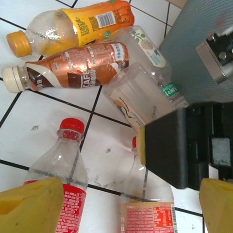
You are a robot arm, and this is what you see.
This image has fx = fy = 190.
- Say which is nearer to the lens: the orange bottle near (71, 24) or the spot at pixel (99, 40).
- the orange bottle near (71, 24)
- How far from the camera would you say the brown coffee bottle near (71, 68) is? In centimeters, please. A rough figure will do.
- 25 cm
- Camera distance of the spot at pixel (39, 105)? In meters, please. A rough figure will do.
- 0.27 m
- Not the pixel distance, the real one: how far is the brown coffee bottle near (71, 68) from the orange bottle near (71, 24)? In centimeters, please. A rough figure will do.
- 7 cm
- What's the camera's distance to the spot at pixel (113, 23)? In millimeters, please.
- 312 mm
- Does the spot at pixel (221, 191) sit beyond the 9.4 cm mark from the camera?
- no
